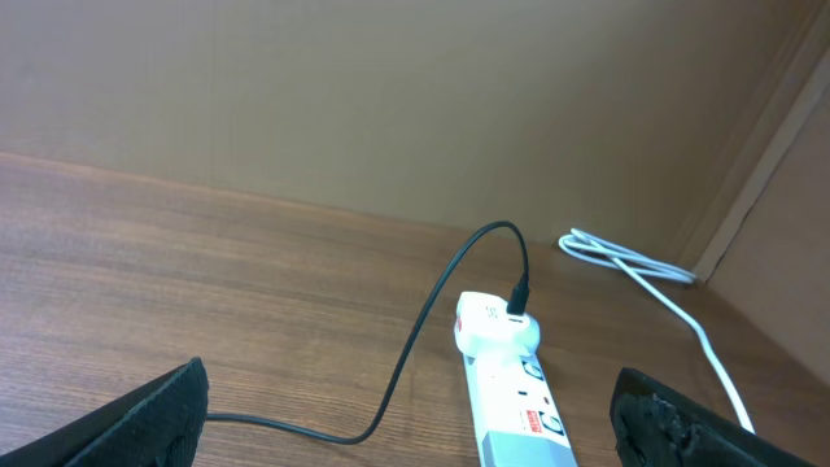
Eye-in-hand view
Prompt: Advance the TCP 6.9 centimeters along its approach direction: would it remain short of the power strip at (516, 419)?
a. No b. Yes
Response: b.

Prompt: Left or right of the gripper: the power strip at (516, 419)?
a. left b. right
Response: b.

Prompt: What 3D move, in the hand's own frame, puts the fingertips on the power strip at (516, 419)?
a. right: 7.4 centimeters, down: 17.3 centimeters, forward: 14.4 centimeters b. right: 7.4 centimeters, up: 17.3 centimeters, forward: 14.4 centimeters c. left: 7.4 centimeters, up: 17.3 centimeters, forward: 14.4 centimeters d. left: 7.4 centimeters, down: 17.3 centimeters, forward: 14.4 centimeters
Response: a.

